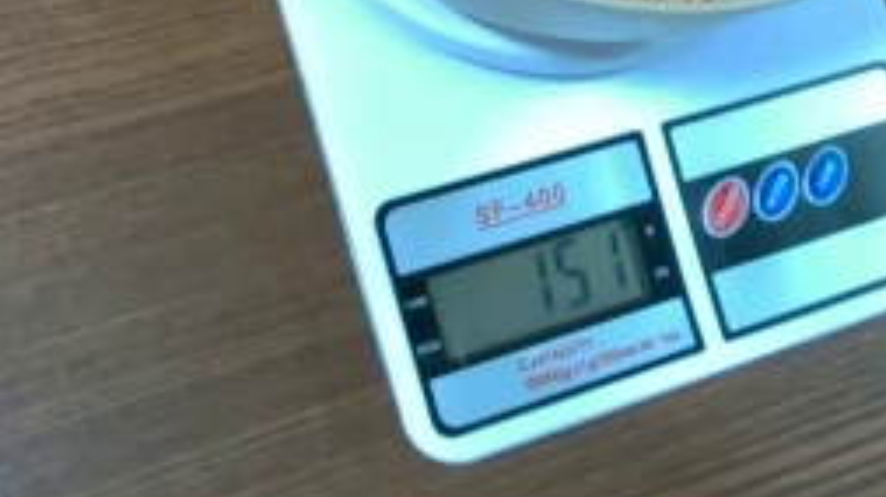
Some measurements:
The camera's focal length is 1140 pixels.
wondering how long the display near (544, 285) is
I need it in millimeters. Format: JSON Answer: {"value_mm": 50}
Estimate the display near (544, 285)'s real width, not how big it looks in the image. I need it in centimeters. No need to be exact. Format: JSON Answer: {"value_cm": 2}
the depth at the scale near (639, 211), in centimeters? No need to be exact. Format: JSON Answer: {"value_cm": 27}
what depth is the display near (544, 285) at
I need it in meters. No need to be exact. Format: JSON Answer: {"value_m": 0.27}
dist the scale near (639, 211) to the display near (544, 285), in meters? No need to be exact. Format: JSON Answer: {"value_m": 0.03}
